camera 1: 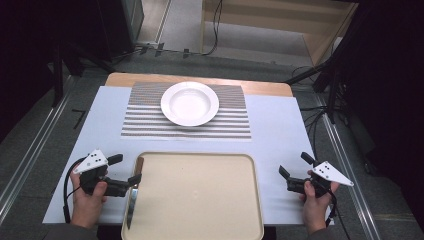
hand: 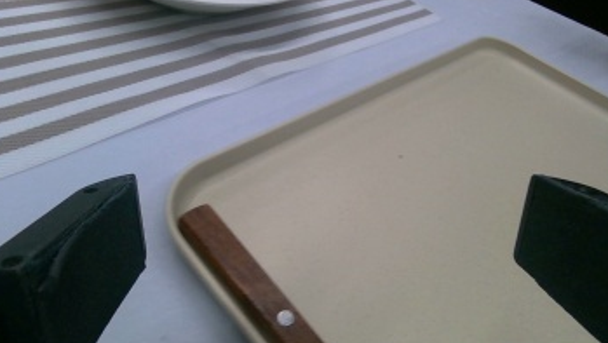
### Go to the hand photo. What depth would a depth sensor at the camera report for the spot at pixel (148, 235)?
164mm

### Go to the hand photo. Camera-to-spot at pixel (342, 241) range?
184mm

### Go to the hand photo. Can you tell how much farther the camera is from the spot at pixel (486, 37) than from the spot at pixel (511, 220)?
153mm

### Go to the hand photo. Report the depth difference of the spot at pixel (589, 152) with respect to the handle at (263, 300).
158mm

